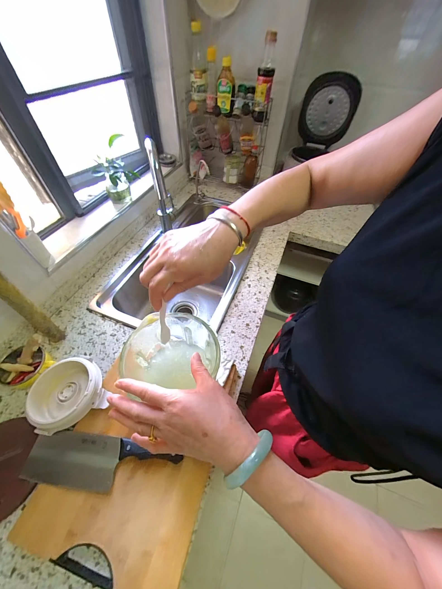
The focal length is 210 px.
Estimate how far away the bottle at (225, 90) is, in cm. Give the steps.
Edge pixels: (226, 56), (226, 117)
Physical span ≈ 24.7 cm
Span in pixels = 117 − 56 = 61 px
Distance from the camera = focal length × physical span ÷ span in pixels = 210 × 24.7 ÷ 61 = 85.0 cm
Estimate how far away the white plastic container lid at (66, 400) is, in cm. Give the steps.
Edge pixels: (25, 416), (101, 374)
Physical span ≈ 19.7 cm
Span in pixels = √((101 − 25)² + (416 − 374)²) = 87 px
Distance from the camera = focal length × physical span ÷ span in pixels = 210 × 19.7 ÷ 87 = 47.6 cm
